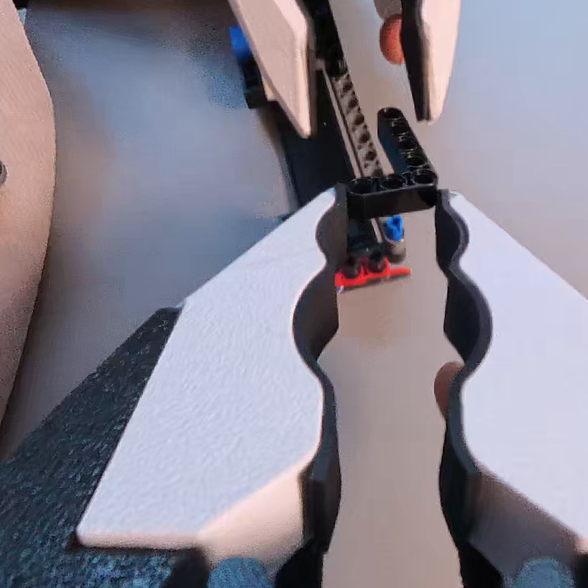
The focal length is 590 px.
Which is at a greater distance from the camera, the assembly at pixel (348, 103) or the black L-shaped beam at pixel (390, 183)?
the assembly

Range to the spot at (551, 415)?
roughly 7.4 centimetres

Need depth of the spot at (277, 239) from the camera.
roughly 11.4 centimetres

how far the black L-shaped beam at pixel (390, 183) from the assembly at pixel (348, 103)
roughly 8.9 centimetres

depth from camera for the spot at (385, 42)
roughly 19.5 centimetres

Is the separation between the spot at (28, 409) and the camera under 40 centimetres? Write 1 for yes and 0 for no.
1

